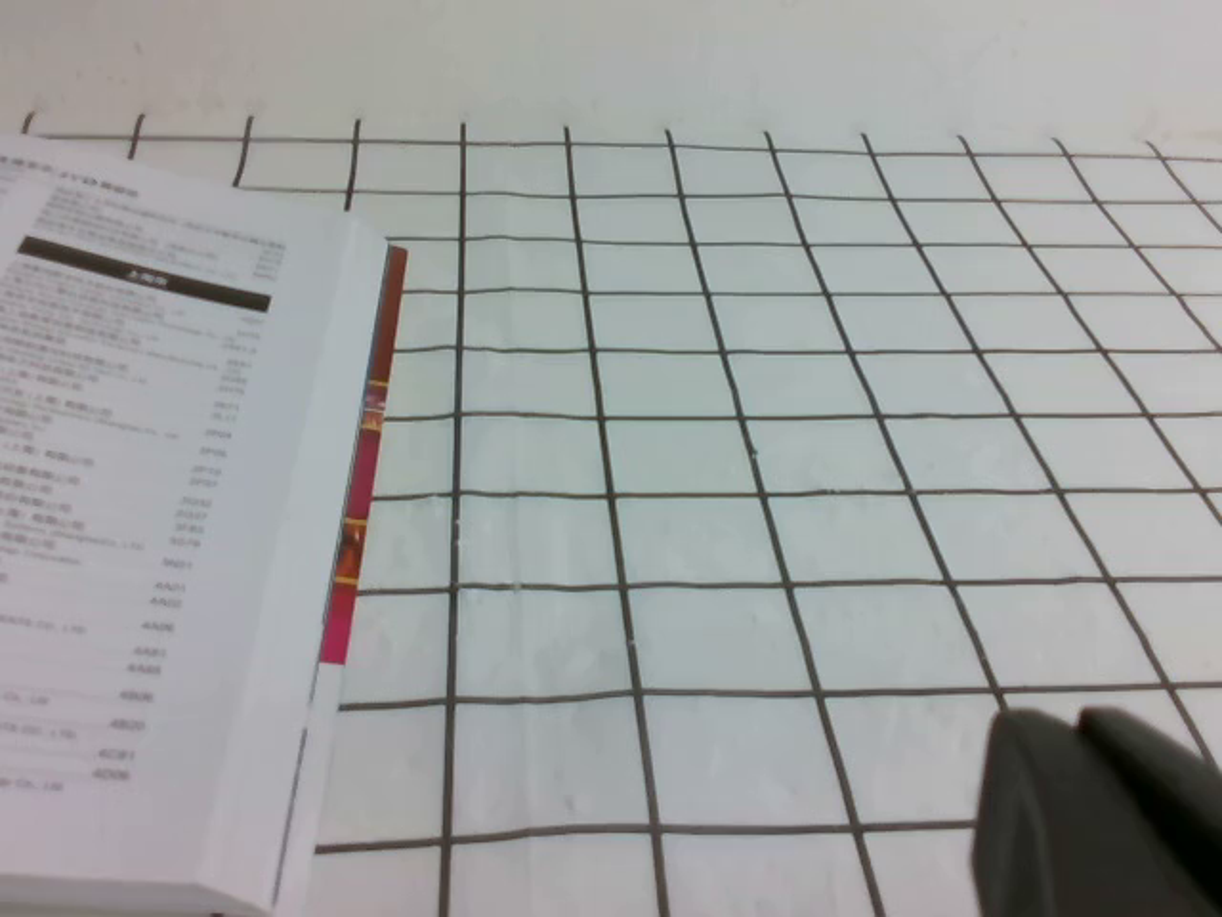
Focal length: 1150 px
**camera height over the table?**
243 mm

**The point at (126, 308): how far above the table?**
17 mm

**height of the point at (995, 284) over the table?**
0 mm

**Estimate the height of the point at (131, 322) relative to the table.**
16 mm

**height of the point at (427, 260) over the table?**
0 mm

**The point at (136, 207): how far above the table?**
16 mm

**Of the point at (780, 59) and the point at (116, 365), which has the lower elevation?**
the point at (116, 365)

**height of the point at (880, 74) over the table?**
32 mm

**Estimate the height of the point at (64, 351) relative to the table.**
20 mm

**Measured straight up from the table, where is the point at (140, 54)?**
23 mm

